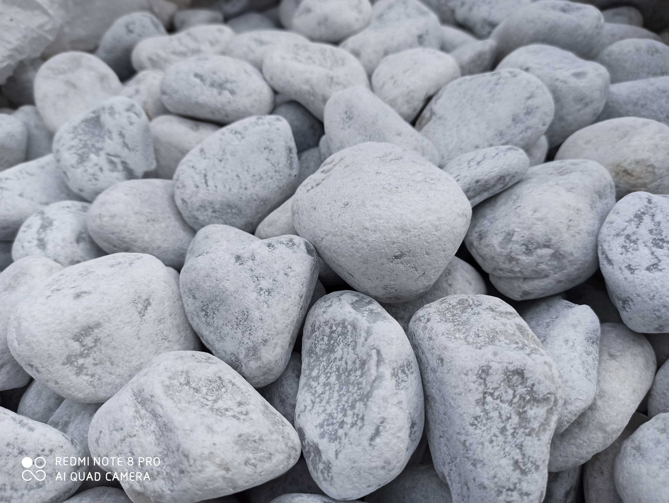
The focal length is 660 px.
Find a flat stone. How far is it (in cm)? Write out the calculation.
Location: (542, 229)
Opposite edges: (490, 277), (605, 170)
Size in pixels = √((605 − 490)² + (277 − 170)²) = 157 px
Real size ≈ 7.3 cm
Depth = focal length × real size / size in pixels = 660 × 7.3 / 157 = 30.7 cm
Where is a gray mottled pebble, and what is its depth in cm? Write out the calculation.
Location: (98, 325)
Opposite edges: (14, 356), (178, 295)
Size in pixels = √((178 − 14)² + (356 − 295)²) = 175 px
Real size ≈ 7.7 cm
Depth = focal length × real size / size in pixels = 660 × 7.7 / 175 = 29.0 cm
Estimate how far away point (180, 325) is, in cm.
30.7
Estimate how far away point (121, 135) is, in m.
0.38
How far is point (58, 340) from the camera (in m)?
0.28
